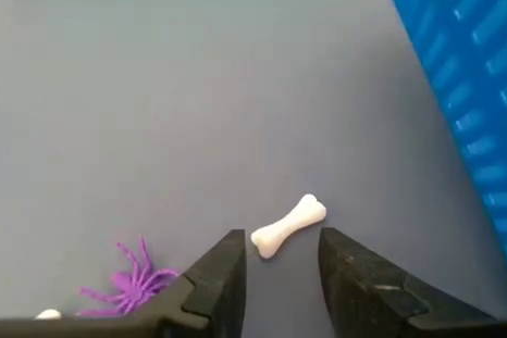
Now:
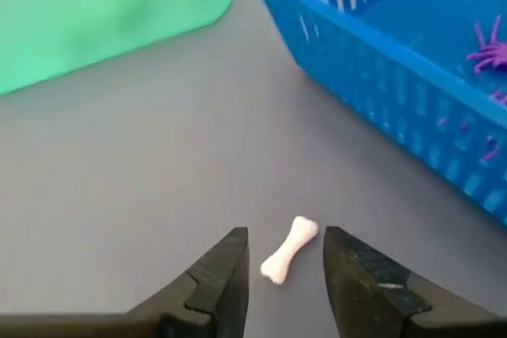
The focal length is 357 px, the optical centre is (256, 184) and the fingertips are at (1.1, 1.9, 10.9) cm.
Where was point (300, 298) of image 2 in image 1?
[290, 276]
